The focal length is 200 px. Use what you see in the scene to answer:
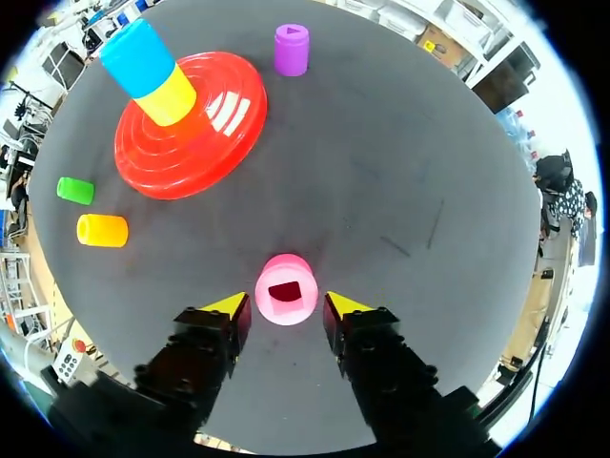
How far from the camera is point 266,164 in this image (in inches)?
6.51

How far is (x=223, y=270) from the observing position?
0.158 metres

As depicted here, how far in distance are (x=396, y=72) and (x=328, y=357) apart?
0.332 m

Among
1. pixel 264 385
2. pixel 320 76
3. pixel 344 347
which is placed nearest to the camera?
pixel 344 347

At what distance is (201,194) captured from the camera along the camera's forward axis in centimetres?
16.1

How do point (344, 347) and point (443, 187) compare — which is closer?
point (344, 347)

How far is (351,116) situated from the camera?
0.562ft

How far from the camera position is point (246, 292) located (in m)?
0.157

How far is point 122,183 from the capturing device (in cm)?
16.0

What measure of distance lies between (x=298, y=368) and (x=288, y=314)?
0.331 ft

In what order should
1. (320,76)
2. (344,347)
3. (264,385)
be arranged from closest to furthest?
1. (344,347)
2. (264,385)
3. (320,76)

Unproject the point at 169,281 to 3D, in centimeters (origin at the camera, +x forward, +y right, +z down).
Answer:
(15.5, -11.5, 5.4)

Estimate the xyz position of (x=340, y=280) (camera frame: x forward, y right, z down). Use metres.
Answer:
(0.160, 0.039, 0.047)

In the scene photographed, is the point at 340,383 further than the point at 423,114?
No

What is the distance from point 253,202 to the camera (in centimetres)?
16.2

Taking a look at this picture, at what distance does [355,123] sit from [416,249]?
13.3 centimetres

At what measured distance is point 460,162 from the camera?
6.82 inches

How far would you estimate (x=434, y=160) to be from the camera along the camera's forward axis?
0.171 m

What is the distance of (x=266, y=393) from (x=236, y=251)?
0.152 meters

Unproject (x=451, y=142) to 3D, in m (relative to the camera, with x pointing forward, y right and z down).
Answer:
(0.175, 0.192, -0.098)

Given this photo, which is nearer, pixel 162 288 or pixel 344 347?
pixel 344 347

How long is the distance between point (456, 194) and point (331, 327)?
7.80 inches

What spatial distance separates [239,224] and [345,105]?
153 millimetres
